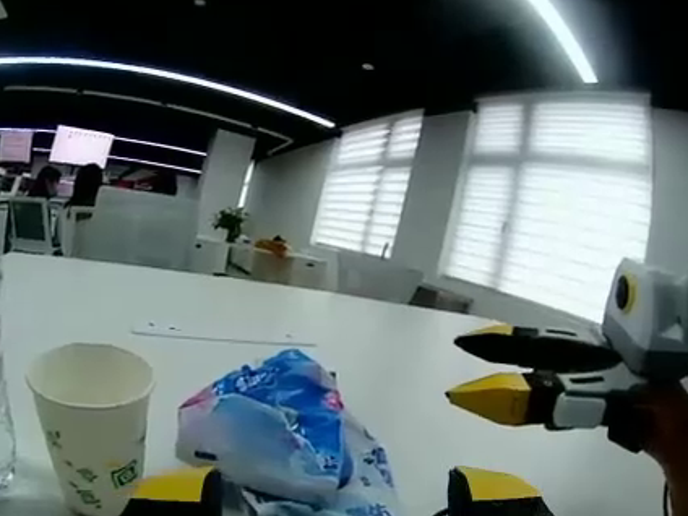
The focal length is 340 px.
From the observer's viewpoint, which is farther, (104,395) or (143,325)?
(143,325)

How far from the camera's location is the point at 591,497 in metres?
0.21

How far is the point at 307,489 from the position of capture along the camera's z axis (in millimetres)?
159

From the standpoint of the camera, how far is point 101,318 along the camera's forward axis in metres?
0.41

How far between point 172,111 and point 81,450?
589.2 centimetres

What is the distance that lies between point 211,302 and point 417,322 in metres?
0.62

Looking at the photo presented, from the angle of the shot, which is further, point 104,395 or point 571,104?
point 571,104

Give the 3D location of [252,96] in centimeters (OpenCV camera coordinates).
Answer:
(-116.3, -214.4, 404.6)

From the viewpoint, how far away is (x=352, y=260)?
182.3 centimetres

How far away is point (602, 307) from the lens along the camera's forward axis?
5.729 feet

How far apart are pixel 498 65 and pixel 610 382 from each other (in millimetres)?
3231

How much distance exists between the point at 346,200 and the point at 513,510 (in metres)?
4.53

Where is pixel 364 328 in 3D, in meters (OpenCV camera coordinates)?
(0.046, 0.159, 0.769)

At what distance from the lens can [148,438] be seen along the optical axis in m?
0.20

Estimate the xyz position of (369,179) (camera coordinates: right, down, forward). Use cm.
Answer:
(30.7, -98.0, 419.6)

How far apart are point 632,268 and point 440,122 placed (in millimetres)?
3558

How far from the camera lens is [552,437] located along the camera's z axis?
1.141 ft

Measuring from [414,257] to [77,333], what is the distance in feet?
10.24

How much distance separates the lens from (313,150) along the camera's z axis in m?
5.35

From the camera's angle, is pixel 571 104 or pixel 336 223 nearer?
pixel 571 104

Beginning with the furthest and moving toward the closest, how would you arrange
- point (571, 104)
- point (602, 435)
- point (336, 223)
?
point (336, 223), point (571, 104), point (602, 435)

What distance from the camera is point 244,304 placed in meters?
0.74

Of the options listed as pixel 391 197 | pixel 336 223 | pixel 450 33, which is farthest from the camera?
pixel 336 223
